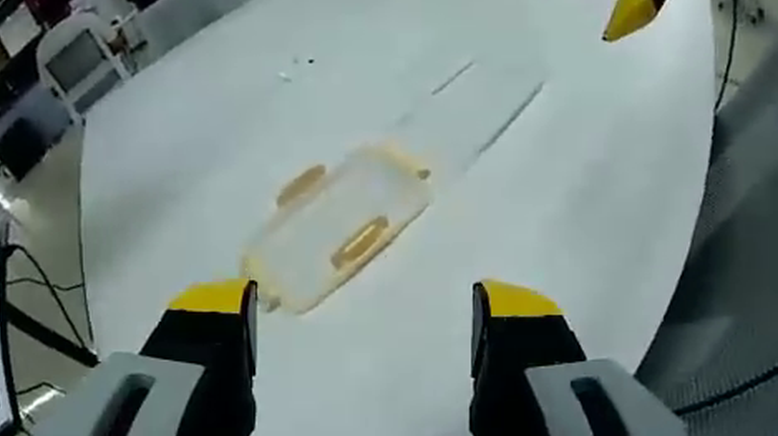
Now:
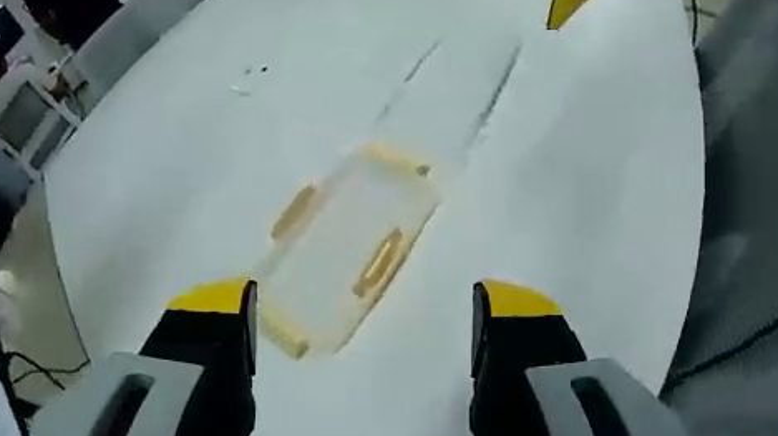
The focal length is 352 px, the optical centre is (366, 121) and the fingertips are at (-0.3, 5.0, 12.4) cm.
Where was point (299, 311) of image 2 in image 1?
[281, 270]
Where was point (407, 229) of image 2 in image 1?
[394, 220]
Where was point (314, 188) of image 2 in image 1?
[324, 168]
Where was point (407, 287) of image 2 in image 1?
[385, 269]
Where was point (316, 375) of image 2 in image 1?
[285, 332]
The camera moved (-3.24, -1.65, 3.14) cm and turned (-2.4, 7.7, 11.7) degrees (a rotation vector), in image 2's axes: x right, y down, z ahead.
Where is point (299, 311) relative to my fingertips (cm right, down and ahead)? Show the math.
Same point in image 1: (281, 270)
Lens distortion: too large to triangulate
Depth by eye ≈ 26.4 cm
Right of the camera ≈ -5.6 cm
Down from the camera ≈ 16.1 cm
Offset = (right, down, depth) - fingertips = (-5.6, 16.1, 26.4) - (-0.3, 5.0, 12.4) = (-5.3, 11.1, 14.0) cm
Between the fingers? no
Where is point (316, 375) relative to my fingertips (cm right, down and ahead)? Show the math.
Same point in image 1: (285, 332)
Lens distortion: too large to triangulate
Depth by eye ≈ 22.1 cm
Right of the camera ≈ -3.9 cm
Down from the camera ≈ 19.9 cm
Offset = (right, down, depth) - fingertips = (-3.9, 19.9, 22.1) - (-0.3, 5.0, 12.4) = (-3.6, 14.9, 9.7) cm
Between the fingers? no
